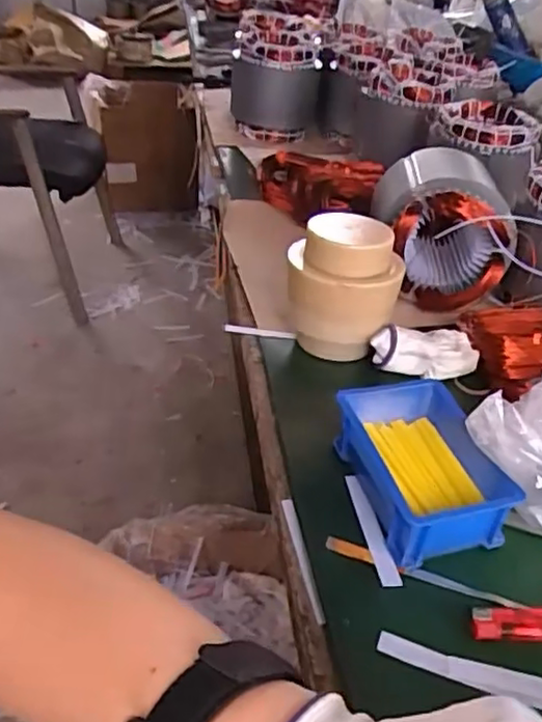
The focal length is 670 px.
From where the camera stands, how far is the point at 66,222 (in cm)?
279.7

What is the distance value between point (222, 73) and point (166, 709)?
1.669 metres

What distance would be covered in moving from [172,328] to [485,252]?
1.546m

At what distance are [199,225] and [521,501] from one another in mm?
2509

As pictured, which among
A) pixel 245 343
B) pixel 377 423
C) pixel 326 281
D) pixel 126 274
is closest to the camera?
pixel 377 423

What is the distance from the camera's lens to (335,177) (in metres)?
0.998

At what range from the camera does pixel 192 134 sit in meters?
2.683

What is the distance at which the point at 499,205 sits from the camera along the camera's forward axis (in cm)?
71.6

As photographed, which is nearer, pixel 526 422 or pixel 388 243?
pixel 526 422

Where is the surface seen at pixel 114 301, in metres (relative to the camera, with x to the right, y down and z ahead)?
(-0.514, -0.206, 2.321)

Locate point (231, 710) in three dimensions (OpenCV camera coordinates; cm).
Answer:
(-1.2, 11.5, 22.7)

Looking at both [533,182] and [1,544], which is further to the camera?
[533,182]

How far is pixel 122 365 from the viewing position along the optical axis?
2.040 metres

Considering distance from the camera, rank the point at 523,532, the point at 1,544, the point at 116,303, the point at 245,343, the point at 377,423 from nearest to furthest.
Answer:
1. the point at 1,544
2. the point at 523,532
3. the point at 377,423
4. the point at 245,343
5. the point at 116,303

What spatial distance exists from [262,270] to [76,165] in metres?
1.406

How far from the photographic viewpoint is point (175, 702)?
0.235m

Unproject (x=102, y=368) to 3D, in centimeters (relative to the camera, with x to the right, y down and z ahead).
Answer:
(-47.7, 1.8, 200.1)

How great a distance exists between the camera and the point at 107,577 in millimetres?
292

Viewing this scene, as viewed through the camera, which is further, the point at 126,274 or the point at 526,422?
the point at 126,274

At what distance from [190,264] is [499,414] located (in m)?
2.140

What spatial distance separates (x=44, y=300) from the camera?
2.291m

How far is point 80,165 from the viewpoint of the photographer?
81.32 inches

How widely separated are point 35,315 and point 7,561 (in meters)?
2.032
